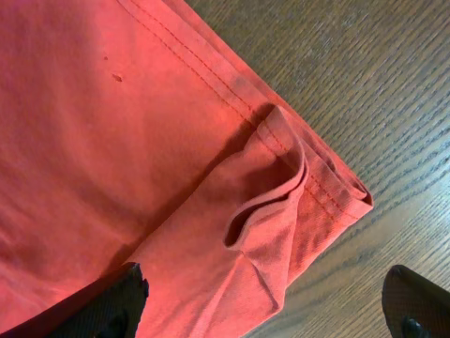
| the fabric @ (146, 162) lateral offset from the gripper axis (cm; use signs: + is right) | -6.3 |
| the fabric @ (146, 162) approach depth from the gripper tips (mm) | 76 |
